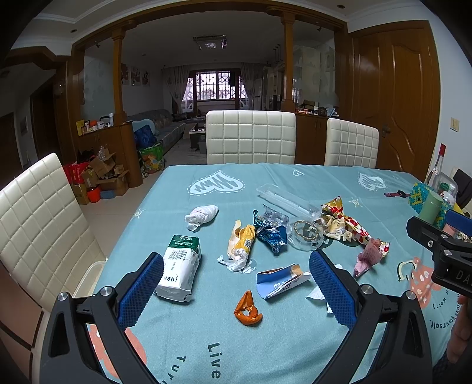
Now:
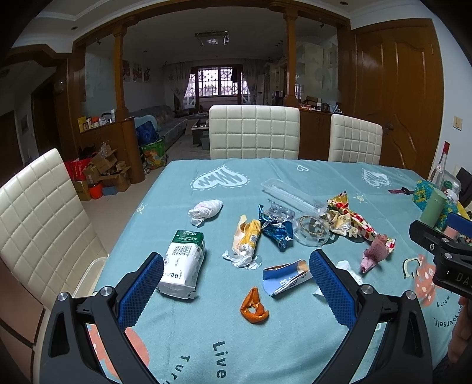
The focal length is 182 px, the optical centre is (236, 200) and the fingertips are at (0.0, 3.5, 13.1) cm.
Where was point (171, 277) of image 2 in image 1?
[167, 280]
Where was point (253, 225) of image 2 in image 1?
[247, 230]
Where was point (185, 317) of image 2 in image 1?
[182, 319]
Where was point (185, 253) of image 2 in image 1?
[181, 257]
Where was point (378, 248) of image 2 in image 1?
[372, 252]
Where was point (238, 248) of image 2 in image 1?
[233, 253]
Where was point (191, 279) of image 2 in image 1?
[186, 283]
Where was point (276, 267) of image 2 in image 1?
[269, 271]
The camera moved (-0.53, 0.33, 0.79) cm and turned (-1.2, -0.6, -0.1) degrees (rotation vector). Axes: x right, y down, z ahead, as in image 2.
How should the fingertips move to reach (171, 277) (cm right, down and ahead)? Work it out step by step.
Same point in image 1: (167, 280)
Lens distortion: too large to triangulate
Estimated depth ≈ 21.2 cm
Right of the camera ≈ -8.5 cm
Down from the camera ≈ 10.0 cm
Offset = (right, down, depth) - fingertips = (-8.5, 10.0, 21.2) - (0.0, 3.5, 13.1) = (-8.5, 6.5, 8.1) cm
Between the fingers? no
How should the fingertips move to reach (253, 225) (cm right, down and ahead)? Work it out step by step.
Same point in image 1: (247, 230)
Lens distortion: small
Without the rotation = (247, 230) rotated by (1.2, 0.6, 0.1) degrees = (249, 226)
Disparity in x = 249 - 253 = -4 px, too small to triangulate
Estimated depth ≈ 33.4 cm
Right of the camera = (x - centre x) * depth / focal length = (253 - 236) * 33.4 / 182 = 3.1 cm
Down from the camera = (y - centre y) * depth / focal length = (225 - 200) * 33.4 / 182 = 4.6 cm
Offset = (right, down, depth) - fingertips = (3.1, 4.6, 33.4) - (0.0, 3.5, 13.1) = (3.1, 1.1, 20.3) cm
Between the fingers? no
